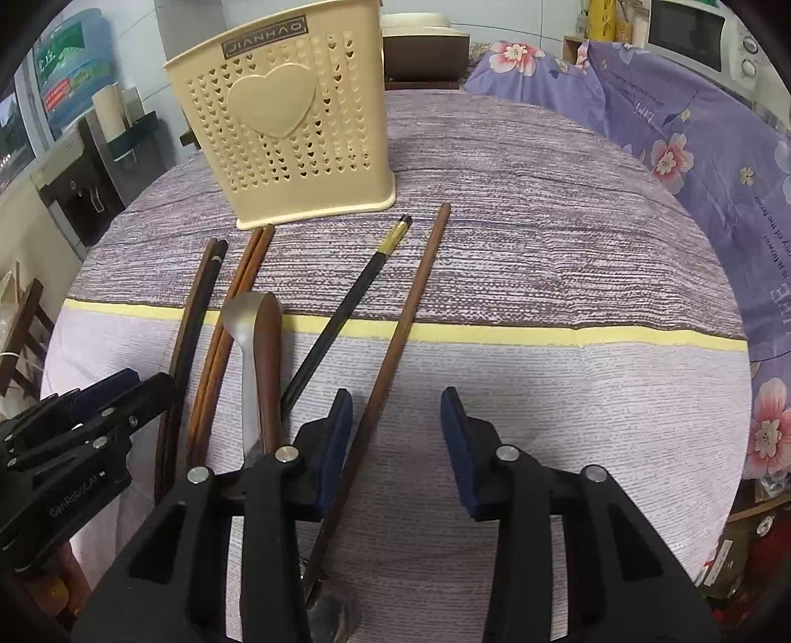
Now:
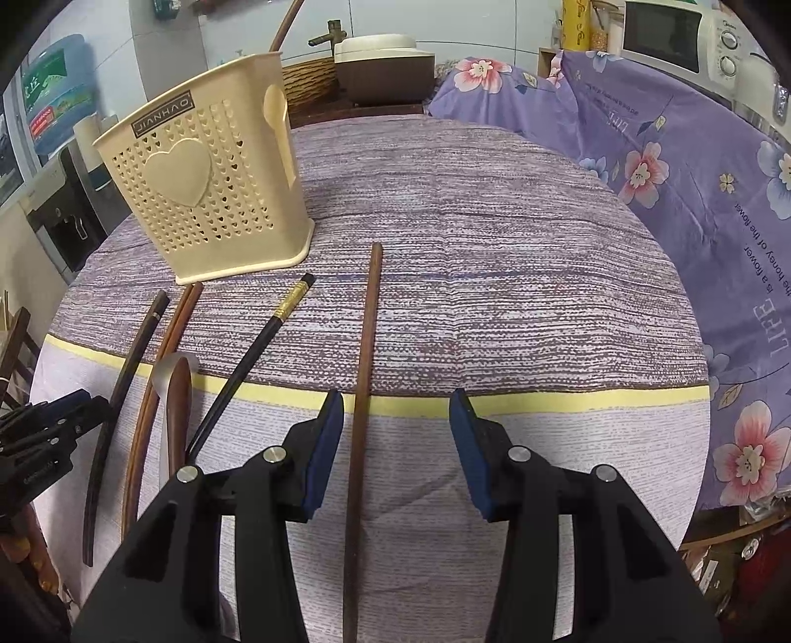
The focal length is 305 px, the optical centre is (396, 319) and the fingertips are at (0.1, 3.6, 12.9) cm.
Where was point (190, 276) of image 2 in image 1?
[258, 219]
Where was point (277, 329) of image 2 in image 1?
[381, 266]
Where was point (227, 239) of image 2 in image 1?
[313, 177]
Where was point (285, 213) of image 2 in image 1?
[381, 154]
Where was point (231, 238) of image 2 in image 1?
[318, 176]
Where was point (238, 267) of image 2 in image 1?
[319, 209]
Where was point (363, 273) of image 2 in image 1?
[460, 219]
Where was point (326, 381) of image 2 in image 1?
[449, 314]
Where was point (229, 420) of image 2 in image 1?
[336, 360]
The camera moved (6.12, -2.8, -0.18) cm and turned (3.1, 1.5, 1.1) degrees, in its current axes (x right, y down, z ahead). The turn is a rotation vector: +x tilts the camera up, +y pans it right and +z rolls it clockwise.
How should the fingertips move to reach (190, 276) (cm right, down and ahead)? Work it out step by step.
Same point in image 1: (258, 219)
Lens distortion: too large to triangulate
Depth ≈ 22.0 cm
Right of the camera ≈ -18.0 cm
Down from the camera ≈ -3.8 cm
Offset = (right, down, depth) − fingertips = (-18.0, -3.8, 22.0) − (0.1, 3.6, 12.9) = (-18.1, -7.4, 9.1) cm
Between the fingers? no
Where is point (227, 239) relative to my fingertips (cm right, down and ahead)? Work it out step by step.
Same point in image 1: (313, 177)
Lens distortion: too large to triangulate
Depth ≈ 19.6 cm
Right of the camera ≈ -12.6 cm
Down from the camera ≈ -6.0 cm
Offset = (right, down, depth) − fingertips = (-12.6, -6.0, 19.6) − (0.1, 3.6, 12.9) = (-12.7, -9.6, 6.7) cm
Between the fingers? no
